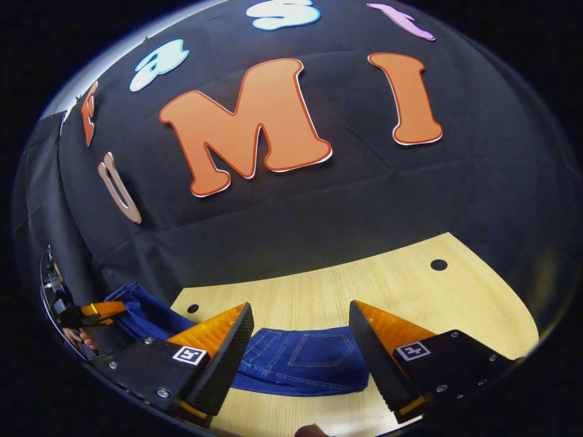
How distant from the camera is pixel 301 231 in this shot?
0.54 metres

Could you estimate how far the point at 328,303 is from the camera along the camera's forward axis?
1.499 feet

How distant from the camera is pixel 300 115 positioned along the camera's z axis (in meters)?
0.37

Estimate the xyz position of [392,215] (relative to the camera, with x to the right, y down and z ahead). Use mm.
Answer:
(271, -16, 489)

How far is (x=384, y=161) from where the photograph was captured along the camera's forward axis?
16.25 inches

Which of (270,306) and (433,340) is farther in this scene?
(270,306)

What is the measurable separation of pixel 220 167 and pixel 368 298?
0.51m

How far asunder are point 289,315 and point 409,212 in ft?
1.46

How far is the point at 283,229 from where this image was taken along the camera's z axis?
54.0 centimetres

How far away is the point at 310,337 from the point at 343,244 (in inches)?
12.01

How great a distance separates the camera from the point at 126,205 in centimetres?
55.1

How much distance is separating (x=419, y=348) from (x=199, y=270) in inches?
29.44

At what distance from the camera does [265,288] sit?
592 millimetres

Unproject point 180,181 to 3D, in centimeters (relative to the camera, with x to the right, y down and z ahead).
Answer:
(-29.9, -12.3, 47.9)

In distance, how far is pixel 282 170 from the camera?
1.460 ft

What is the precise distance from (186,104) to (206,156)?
6.72 inches

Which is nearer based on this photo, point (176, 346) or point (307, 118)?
point (176, 346)

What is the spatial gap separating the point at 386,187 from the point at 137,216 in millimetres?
796

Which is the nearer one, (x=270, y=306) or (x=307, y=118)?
(x=307, y=118)

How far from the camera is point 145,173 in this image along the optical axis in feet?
1.54

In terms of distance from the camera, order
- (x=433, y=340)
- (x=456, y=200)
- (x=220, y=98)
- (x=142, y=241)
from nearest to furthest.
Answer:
(x=433, y=340) < (x=220, y=98) < (x=456, y=200) < (x=142, y=241)

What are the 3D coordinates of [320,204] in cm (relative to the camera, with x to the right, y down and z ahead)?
(7.1, -4.0, 49.0)

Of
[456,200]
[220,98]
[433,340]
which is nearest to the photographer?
[433,340]
